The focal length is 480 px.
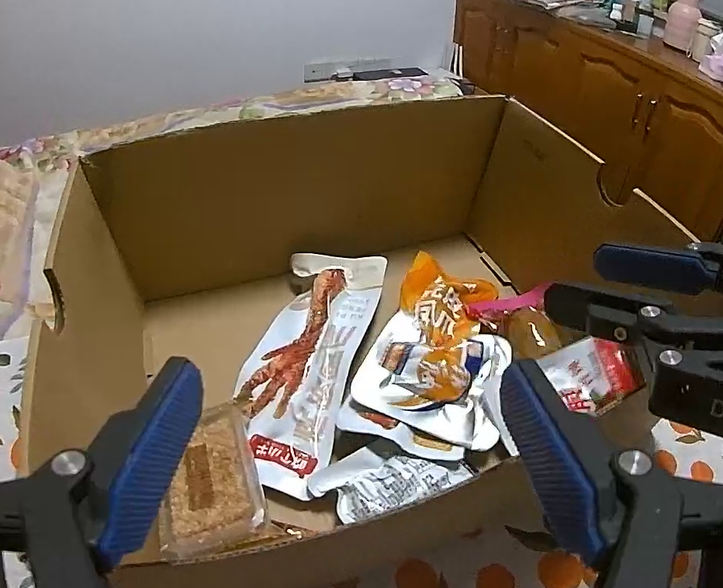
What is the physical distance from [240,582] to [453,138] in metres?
0.309

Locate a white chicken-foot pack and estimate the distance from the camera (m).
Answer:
[303, 367], 0.275 m

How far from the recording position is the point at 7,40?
129.7 centimetres

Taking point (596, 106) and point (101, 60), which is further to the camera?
point (101, 60)

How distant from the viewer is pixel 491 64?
6.236ft

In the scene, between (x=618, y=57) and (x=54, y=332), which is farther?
(x=618, y=57)

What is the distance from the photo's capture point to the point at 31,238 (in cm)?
75.6

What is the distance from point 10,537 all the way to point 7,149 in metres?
1.323

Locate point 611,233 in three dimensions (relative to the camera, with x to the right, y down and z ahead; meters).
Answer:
(0.152, -0.033, 0.260)

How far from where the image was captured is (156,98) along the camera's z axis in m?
1.764

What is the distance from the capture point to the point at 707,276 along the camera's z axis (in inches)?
6.33

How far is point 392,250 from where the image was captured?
1.255 feet

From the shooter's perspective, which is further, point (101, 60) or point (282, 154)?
point (101, 60)

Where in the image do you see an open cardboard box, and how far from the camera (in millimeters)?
[280,173], 303 millimeters

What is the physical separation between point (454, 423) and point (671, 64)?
4.703 ft

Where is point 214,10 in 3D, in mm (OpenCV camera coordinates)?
(-596, -1124, 1607)

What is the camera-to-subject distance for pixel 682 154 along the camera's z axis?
1.154m

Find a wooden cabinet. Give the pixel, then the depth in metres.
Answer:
[629,88], 1.258 metres

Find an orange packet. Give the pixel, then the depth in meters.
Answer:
[439,313], 0.314 meters

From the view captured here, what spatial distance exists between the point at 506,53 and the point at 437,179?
1.778 meters

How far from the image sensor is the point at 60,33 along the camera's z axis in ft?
4.561
